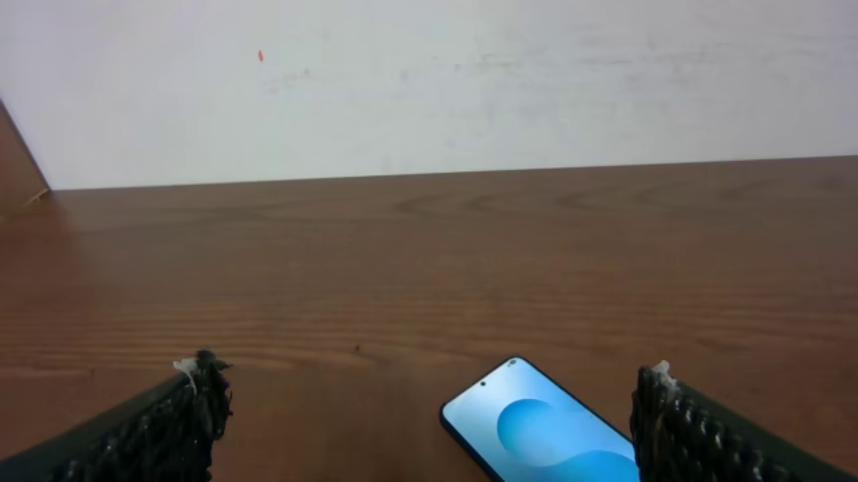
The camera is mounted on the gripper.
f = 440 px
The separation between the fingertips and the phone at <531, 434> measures 187 mm.
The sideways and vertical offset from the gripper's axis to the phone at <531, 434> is 59 mm right and 141 mm down.
